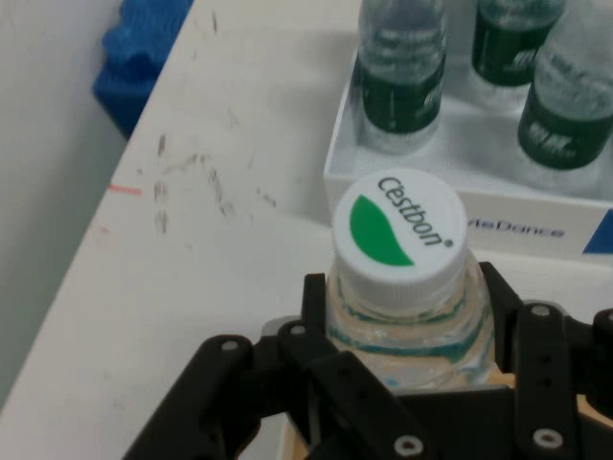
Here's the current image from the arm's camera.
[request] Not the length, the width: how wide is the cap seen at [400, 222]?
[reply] Approximately 1.2 inches
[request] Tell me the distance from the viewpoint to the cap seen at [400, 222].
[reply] Approximately 5.6 inches
